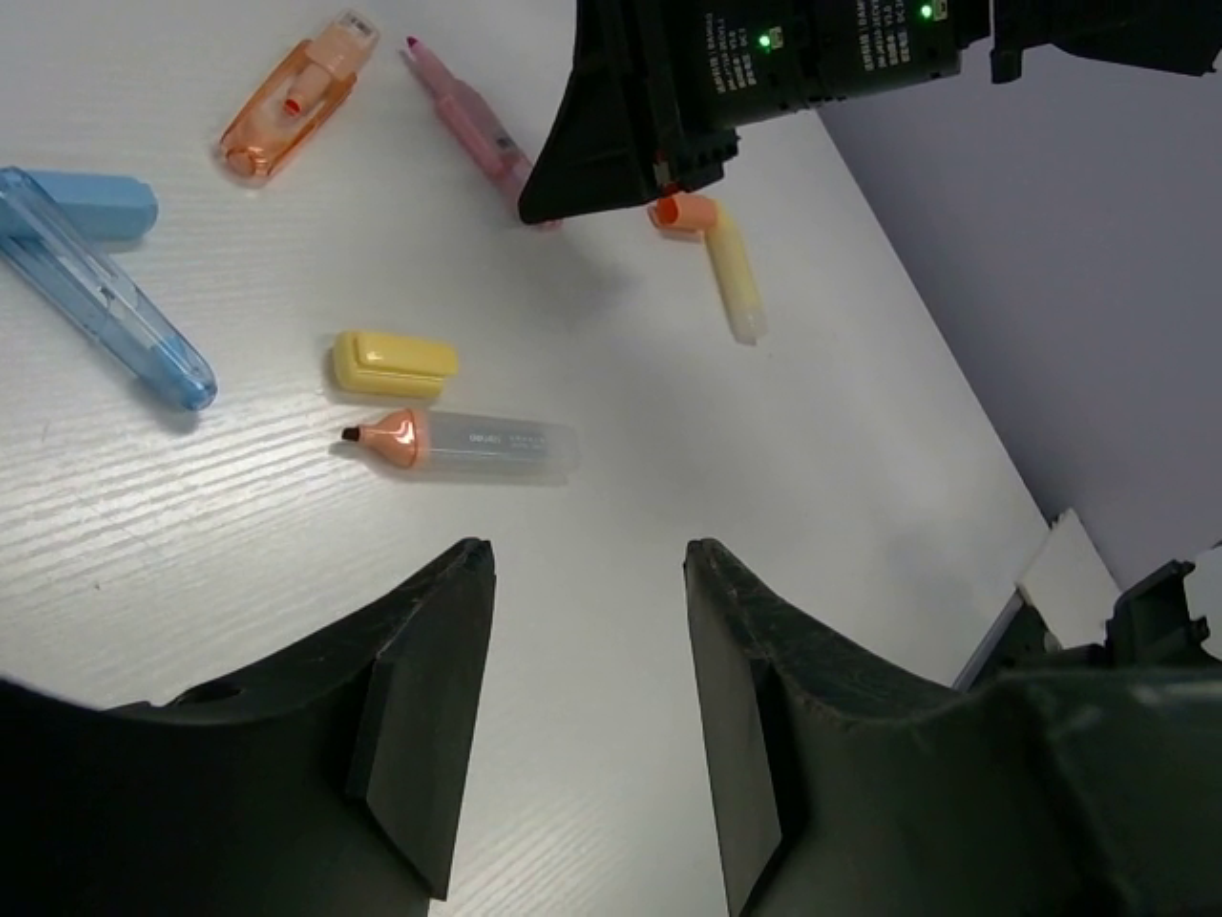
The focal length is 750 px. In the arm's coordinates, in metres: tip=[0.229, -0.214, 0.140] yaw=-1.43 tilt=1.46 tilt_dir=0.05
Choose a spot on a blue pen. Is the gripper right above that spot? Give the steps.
Blue pen: pixel (48, 253)
Spot straight below the gripper: (352, 691)
Error right in the picture ≈ -0.119 m
Error up in the picture ≈ 0.107 m
Picture right, in the arm's axes = (cos(yaw), sin(yaw)) = (cos(-1.43), sin(-1.43)) = (0.140, -0.990)
Picture up, in the arm's axes = (-sin(yaw), cos(yaw)) = (0.990, 0.140)
Move = error right × picture right + error up × picture up = -0.119 × (0.140, -0.990) + 0.107 × (0.990, 0.140) = (0.089, 0.133) m
Target = tip + move = (0.229, -0.214) + (0.089, 0.133) = (0.318, -0.081) m
Distance to move = √(0.089² + 0.133²) = 0.160 m
Lined up (within 0.02 m)? 0.160 ≥ 0.02, so no
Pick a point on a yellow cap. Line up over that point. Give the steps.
Yellow cap: pixel (375, 363)
Spot straight below the gripper: (352, 691)
Error right in the picture ≈ -0.018 m (measured in the arm's xy plane; from this camera angle, the point appears right of the landing spot)
Error up in the picture ≈ 0.114 m
Picture right, in the arm's axes = (cos(yaw), sin(yaw)) = (cos(-1.43), sin(-1.43)) = (0.140, -0.990)
Picture up, in the arm's axes = (-sin(yaw), cos(yaw)) = (0.990, 0.140)
Move = error right × picture right + error up × picture up = -0.018 × (0.140, -0.990) + 0.114 × (0.990, 0.140) = (0.110, 0.034) m
Target = tip + move = (0.229, -0.214) + (0.110, 0.034) = (0.339, -0.180) m
Distance to move = √(0.110² + 0.034²) = 0.115 m
Lined up already (within 0.02 m)? 0.115 ≥ 0.02, so no
